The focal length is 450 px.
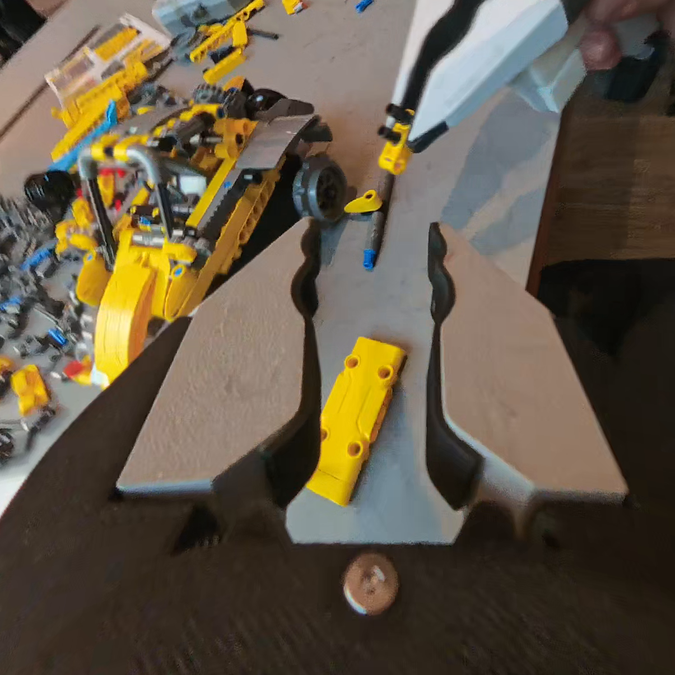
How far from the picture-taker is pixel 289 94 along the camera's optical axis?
320mm

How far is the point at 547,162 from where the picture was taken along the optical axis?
20.5cm

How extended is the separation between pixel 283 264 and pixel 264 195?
13.4 cm

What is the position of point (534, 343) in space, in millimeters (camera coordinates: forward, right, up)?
(85, 38, -1)

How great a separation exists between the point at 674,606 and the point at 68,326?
319 millimetres

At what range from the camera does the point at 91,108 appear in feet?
1.337

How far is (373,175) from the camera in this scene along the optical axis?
25.1 centimetres

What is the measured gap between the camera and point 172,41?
40.8 cm

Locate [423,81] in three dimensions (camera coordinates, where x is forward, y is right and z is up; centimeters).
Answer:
(15.5, 3.2, 9.7)

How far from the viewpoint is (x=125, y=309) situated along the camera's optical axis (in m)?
0.213

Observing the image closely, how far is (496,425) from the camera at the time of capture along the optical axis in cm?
7.3

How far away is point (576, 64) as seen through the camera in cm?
15.5

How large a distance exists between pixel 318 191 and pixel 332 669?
0.202 m

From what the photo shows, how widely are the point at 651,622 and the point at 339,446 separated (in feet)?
0.473

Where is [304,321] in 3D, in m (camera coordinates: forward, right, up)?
(0.095, -0.006, 0.004)

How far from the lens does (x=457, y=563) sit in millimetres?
55
